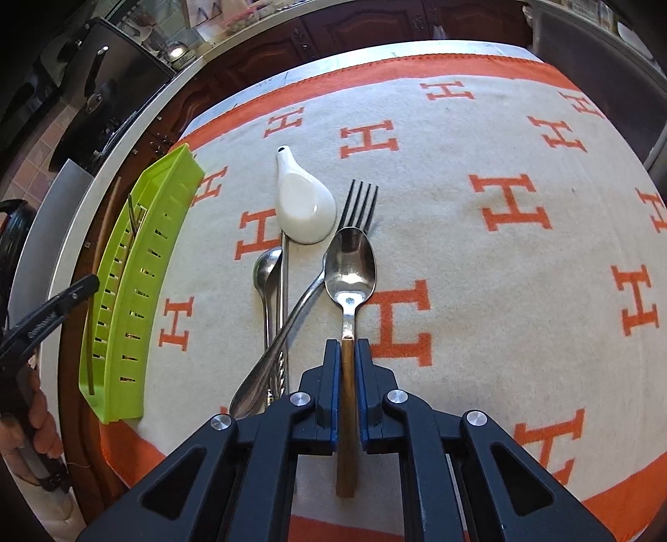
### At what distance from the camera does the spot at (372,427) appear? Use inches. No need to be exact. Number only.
3

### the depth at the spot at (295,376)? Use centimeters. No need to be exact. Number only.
14

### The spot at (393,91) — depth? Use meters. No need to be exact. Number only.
0.20

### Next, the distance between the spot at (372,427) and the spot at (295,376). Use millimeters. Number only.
75

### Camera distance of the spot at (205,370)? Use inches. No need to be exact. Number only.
6

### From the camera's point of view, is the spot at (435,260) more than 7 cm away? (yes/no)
Yes.

